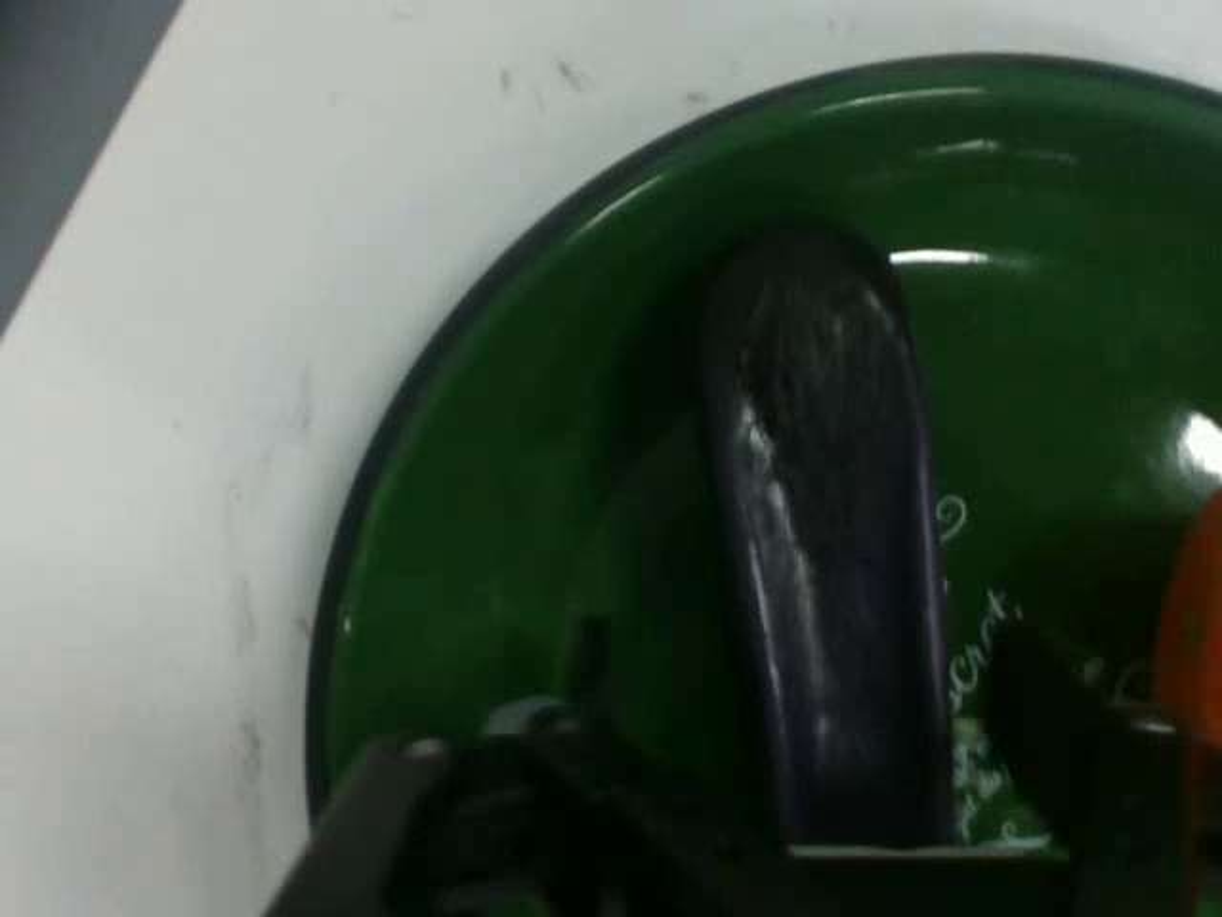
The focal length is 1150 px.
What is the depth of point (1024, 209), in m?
0.215
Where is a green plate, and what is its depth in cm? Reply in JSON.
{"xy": [480, 495], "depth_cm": 21.8}
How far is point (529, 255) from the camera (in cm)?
21.3
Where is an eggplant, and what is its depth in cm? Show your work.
Pixel: (825, 516)
Opposite edges: (731, 552), (935, 526)
Size in pixels = sqrt((935 - 731)**2 + (552 - 526)**2) = 206 px
Actual size ~ 3.4 cm
Distance from the camera = focal length * actual size / size in pixels = 1150 * 3.4 / 206 = 19.0 cm
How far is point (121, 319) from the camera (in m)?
0.239
